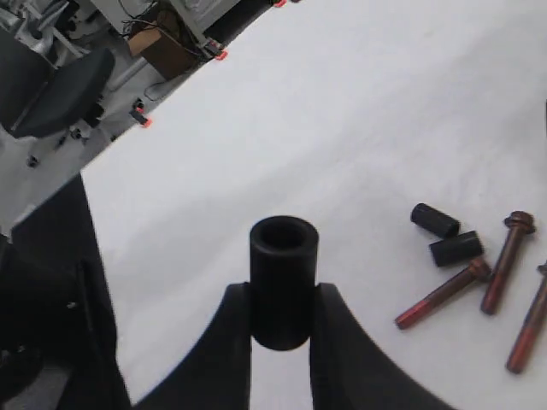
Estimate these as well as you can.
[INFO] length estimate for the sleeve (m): 0.036
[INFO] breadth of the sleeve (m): 0.017
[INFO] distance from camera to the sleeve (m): 0.102
